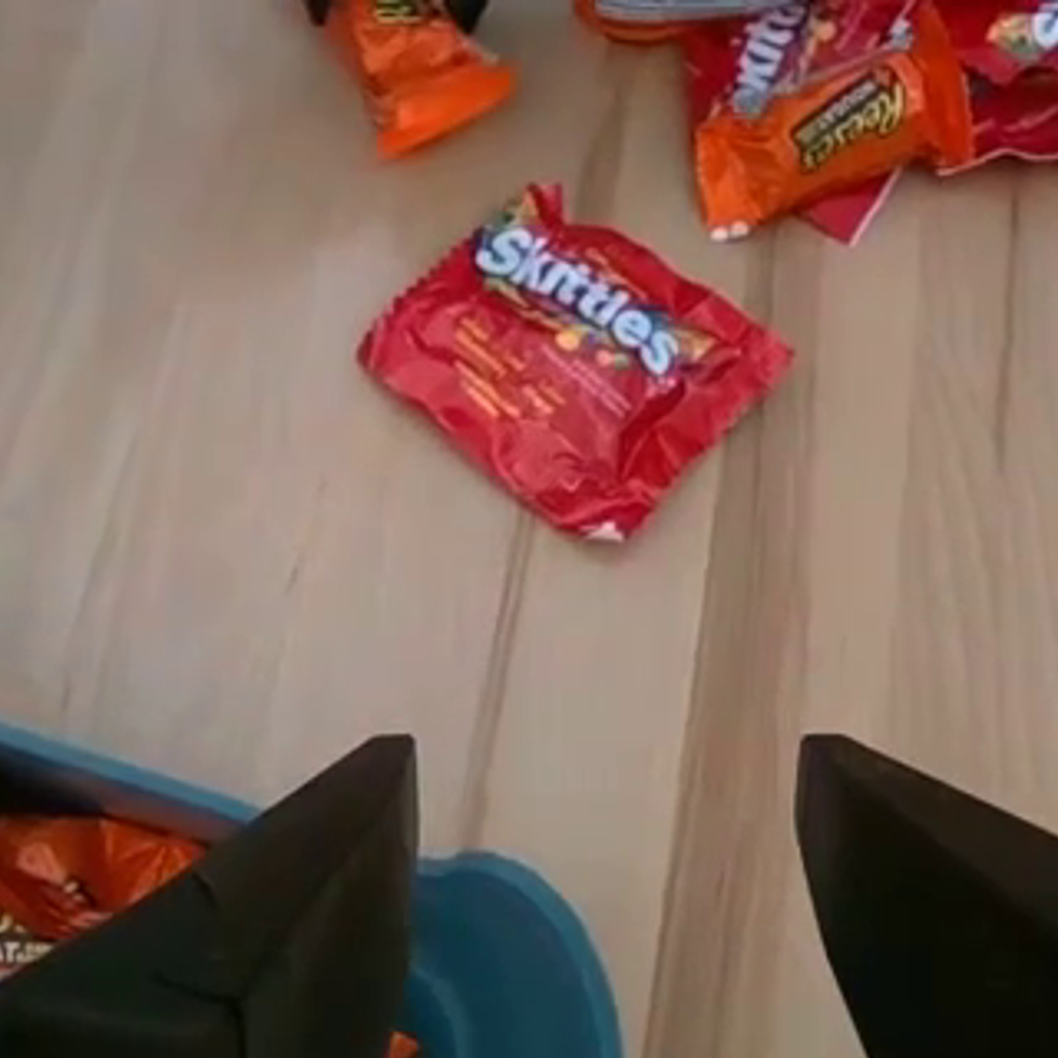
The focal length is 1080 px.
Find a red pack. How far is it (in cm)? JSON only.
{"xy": [580, 362], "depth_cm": 26.1}
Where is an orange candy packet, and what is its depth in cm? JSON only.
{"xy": [431, 77], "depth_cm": 28.2}
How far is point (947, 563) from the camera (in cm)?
26.6
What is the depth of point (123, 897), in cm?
21.2
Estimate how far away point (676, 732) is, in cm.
24.8
